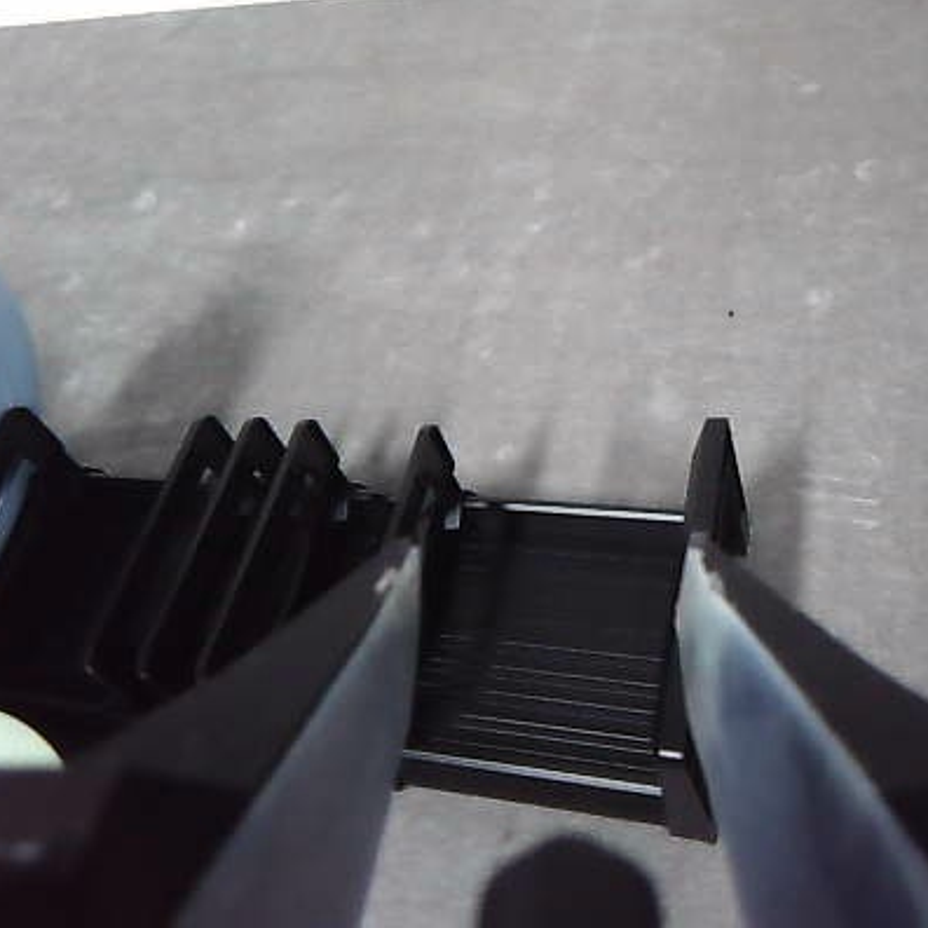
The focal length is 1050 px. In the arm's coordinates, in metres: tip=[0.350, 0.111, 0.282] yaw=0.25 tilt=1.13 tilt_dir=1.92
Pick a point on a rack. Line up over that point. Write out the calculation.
Rack: at (535, 650)
Where the gripper would land: below the image
Offset right in the image: about -0.056 m
Offset up in the image: about 0.132 m
Image right, in the arm's axes = (cos(yaw), sin(yaw)) = (cos(0.25), sin(0.25)) = (0.969, 0.247)
Image up, in the arm's axes = (-sin(yaw), cos(yaw)) = (-0.247, 0.969)
Move = offset right * image right + offset up * image up = -0.056 * (0.969, 0.247) + 0.132 * (-0.247, 0.969) = (-0.087, 0.114) m
Target = tip + move = (0.350, 0.111) + (-0.087, 0.114) = (0.263, 0.225) m
Length of the move = sqrt((-0.087)^2 + 0.114^2) = 0.143 m
Lined up before the move (within 0.02 m)? 0.143 >= 0.02, so no
